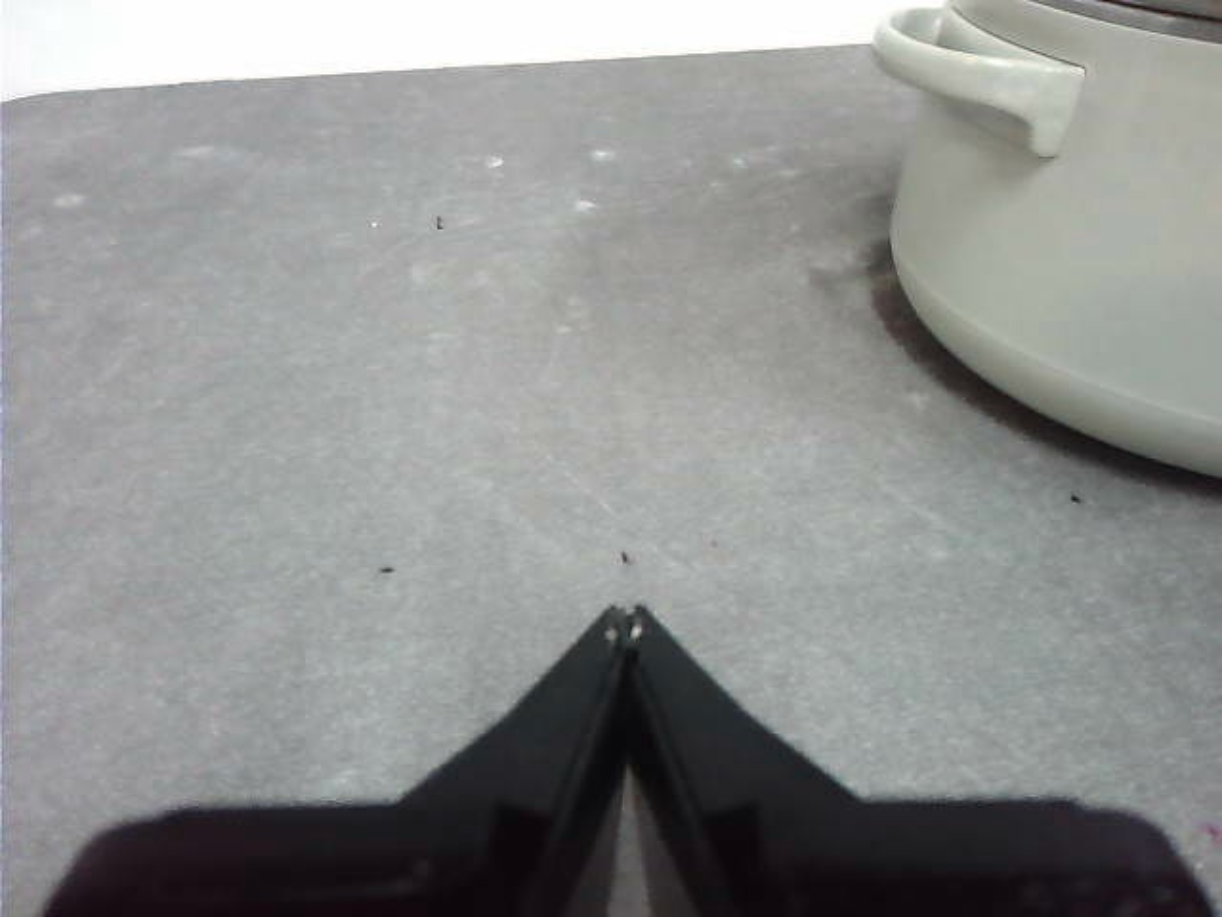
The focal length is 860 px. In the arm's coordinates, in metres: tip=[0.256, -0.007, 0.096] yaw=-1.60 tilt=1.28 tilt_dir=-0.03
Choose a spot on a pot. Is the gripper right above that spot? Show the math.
Pot: pixel (1070, 230)
Going straight down, the gripper lands at: (634, 911)
Error right in the picture ~ 0.130 m
Error up in the picture ~ 0.151 m
Picture right, in the arm's axes = (cos(yaw), sin(yaw)) = (cos(-1.60), sin(-1.60)) = (-0.029, -1.000)
Picture up, in the arm's axes = (-sin(yaw), cos(yaw)) = (1.000, -0.029)
Move = error right * picture right + error up * picture up = 0.130 * (-0.029, -1.000) + 0.151 * (1.000, -0.029) = (0.147, -0.134) m
Goal = tip + move = (0.256, -0.007) + (0.147, -0.134) = (0.403, -0.141) m
Length of the move = sqrt(0.147**2 + (-0.134)**2) = 0.199 m
Lined up (within 0.02 m)? 0.199 >= 0.02, so no
